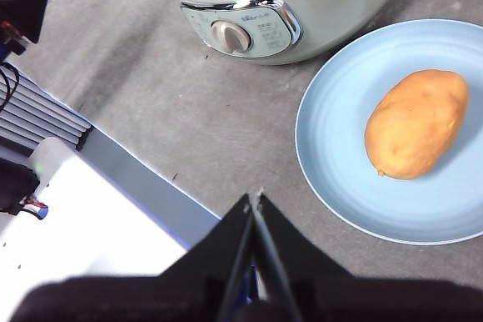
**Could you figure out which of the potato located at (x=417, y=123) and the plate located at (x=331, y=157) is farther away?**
plate

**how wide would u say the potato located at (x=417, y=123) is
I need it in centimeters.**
6.0

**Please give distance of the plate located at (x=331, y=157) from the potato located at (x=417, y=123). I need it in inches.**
3.7

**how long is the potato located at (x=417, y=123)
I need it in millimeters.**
94

